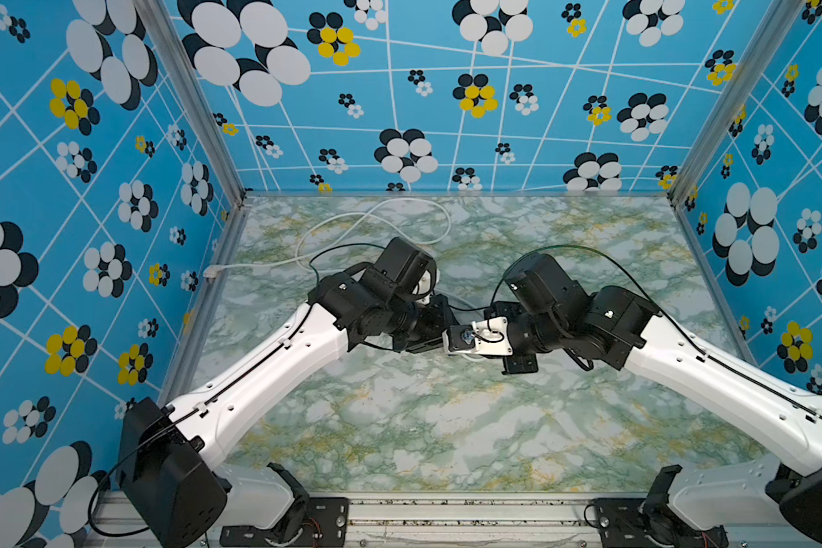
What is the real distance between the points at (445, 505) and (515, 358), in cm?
33.7
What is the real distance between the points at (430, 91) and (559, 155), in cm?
38.0
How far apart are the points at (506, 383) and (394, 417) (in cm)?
22.6
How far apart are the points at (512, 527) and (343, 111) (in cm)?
90.3
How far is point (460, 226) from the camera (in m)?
1.165
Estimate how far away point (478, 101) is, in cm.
106.3
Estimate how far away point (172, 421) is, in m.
0.416
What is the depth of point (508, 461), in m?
0.816
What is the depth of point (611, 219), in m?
1.171
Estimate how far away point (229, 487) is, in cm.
48.5
